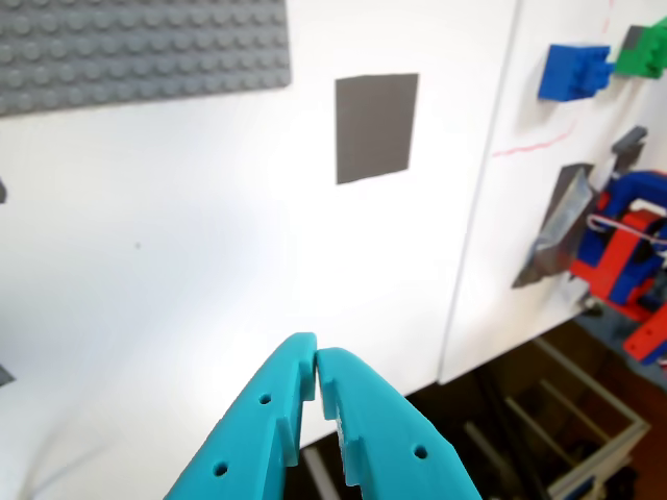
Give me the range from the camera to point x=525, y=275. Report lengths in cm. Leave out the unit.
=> 29.8
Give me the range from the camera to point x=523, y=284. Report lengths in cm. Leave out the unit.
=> 30.6
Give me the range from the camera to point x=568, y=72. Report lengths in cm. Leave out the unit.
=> 18.6
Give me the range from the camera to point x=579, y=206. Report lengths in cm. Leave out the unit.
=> 27.9
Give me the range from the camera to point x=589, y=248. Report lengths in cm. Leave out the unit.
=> 30.2
